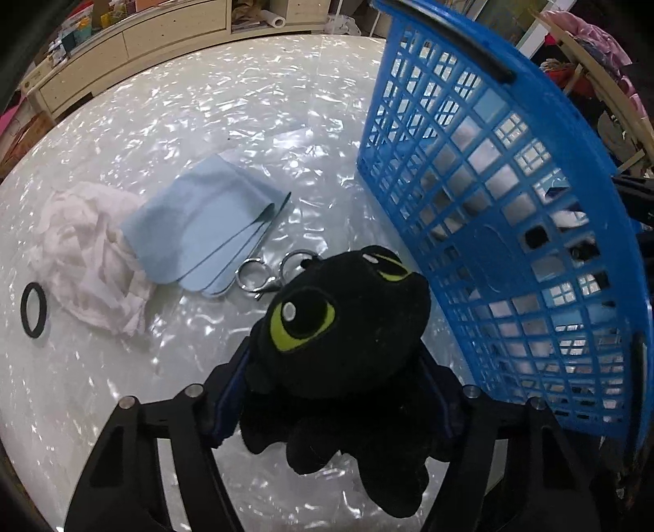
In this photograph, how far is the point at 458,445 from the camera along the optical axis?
53 mm

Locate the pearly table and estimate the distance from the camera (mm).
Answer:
(204, 102), 169 mm

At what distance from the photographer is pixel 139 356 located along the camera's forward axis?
0.11 metres

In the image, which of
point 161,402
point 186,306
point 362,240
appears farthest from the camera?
point 362,240

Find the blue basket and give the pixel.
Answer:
(571, 172)

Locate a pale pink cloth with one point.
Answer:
(86, 253)

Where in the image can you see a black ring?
(32, 304)

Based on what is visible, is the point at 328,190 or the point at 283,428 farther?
the point at 328,190

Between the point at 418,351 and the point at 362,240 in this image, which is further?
the point at 362,240

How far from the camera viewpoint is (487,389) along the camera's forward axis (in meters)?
0.14

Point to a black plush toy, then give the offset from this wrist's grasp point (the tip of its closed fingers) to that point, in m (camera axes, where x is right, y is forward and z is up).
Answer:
[346, 326], offset (0.006, -0.048, 0.017)

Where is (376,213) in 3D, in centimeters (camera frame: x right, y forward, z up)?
(3.1, 16.3, 4.0)

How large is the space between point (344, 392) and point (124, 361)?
13.0 cm

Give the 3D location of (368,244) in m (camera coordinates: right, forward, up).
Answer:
(0.024, 0.155, 0.018)

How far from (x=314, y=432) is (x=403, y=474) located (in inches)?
1.72

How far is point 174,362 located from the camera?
112mm

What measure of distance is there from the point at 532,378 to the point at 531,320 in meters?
0.04

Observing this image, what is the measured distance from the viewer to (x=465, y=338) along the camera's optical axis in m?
0.14

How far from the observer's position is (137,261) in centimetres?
10.5

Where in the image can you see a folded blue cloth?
(201, 228)

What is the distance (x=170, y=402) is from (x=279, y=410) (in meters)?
0.05

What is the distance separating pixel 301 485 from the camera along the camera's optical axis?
0.344ft

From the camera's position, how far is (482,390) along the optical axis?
7.1cm
